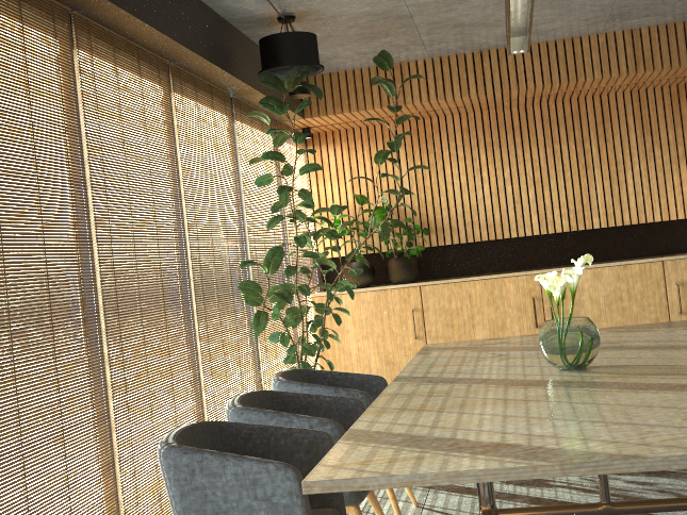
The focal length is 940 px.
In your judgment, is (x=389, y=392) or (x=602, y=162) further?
(x=602, y=162)

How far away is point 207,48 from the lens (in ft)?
21.6

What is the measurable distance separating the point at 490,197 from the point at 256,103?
330cm

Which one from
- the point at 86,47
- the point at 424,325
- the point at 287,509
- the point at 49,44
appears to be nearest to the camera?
the point at 287,509

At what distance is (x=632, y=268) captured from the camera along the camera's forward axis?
952 centimetres

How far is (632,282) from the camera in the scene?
952cm

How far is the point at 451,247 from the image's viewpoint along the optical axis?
10.6 meters

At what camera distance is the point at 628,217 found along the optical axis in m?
10.1

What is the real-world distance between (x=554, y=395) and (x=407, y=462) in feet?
3.81

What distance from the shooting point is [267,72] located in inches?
281

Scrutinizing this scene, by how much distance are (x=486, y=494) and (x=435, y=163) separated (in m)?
7.32

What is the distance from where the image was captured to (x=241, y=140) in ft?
26.5

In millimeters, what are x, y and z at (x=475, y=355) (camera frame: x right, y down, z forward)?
(781, 582, 5596)

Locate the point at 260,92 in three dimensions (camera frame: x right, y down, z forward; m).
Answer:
(-0.70, -1.40, 7.94)

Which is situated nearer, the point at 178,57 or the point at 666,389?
the point at 666,389

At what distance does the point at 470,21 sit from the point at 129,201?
3779mm

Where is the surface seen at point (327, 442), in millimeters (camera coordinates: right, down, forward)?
(-70, 814, 4183)

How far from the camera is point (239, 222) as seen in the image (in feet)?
25.4

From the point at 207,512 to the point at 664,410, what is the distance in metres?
1.74

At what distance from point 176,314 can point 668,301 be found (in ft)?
18.0

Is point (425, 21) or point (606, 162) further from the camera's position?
point (606, 162)

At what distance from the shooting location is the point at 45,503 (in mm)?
4274

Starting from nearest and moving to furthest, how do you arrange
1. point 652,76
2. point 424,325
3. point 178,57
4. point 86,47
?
point 86,47
point 178,57
point 652,76
point 424,325
